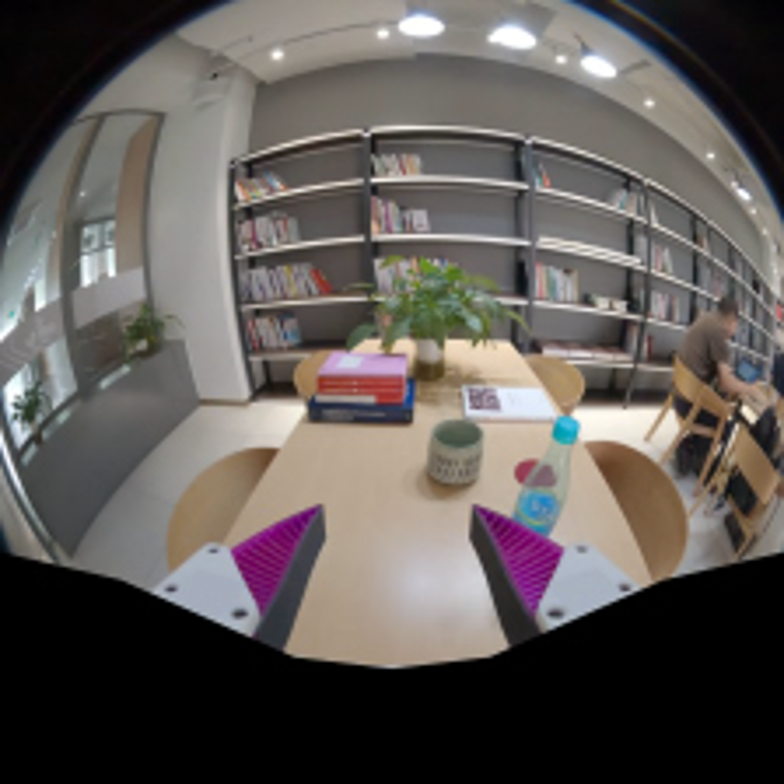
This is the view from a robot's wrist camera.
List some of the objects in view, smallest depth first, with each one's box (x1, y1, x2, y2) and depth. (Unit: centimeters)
clear plastic bottle: [511, 416, 581, 536], 31.0 cm
green ceramic cup: [427, 420, 483, 486], 48.5 cm
wooden chair: [168, 448, 276, 570], 54.4 cm
dark blue book: [308, 378, 416, 424], 72.1 cm
white paper booklet: [462, 385, 560, 424], 77.7 cm
wooden chair: [294, 350, 332, 399], 109.7 cm
wooden chair: [525, 354, 584, 416], 112.1 cm
green potted plant: [122, 301, 182, 360], 187.1 cm
red book: [312, 270, 332, 294], 214.3 cm

